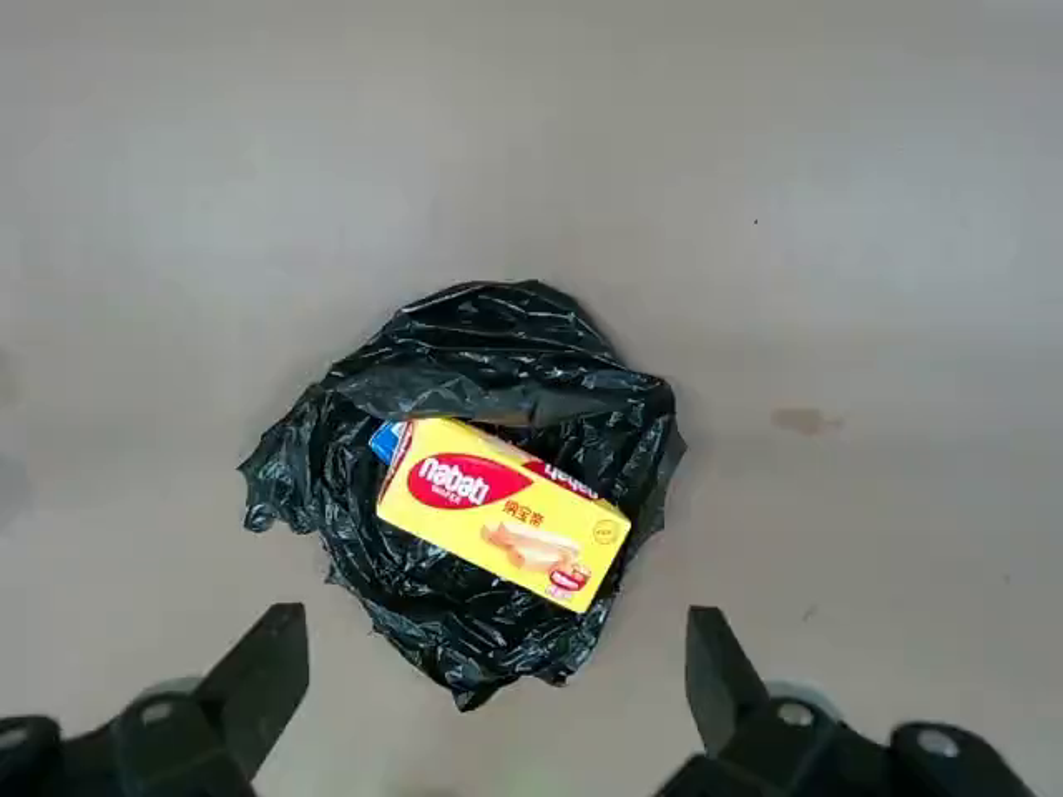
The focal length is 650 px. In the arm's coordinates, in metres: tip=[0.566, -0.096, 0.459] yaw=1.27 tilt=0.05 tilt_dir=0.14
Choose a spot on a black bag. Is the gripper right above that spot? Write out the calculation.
Black bag: at (510, 357)
Going straight down, the gripper lands at: (521, 399)
Gap right in the picture ~ -0.011 m
Gap up in the picture ~ 0.023 m
Picture right, in the arm's axes = (cos(yaw), sin(yaw)) = (cos(1.27), sin(1.27)) = (0.296, 0.955)
Picture up, in the arm's axes = (-sin(yaw), cos(yaw)) = (-0.955, 0.296)
Move = gap right * picture right + gap up * picture up = -0.011 * (0.296, 0.955) + 0.023 * (-0.955, 0.296) = (-0.025, -0.004) m
Goal = tip + move = (0.566, -0.096) + (-0.025, -0.004) = (0.541, -0.100) m
Length of the move = sqrt((-0.025)**2 + (-0.004)**2) = 0.025 m
Lined up (within 0.02 m)? 0.025 >= 0.02, so no
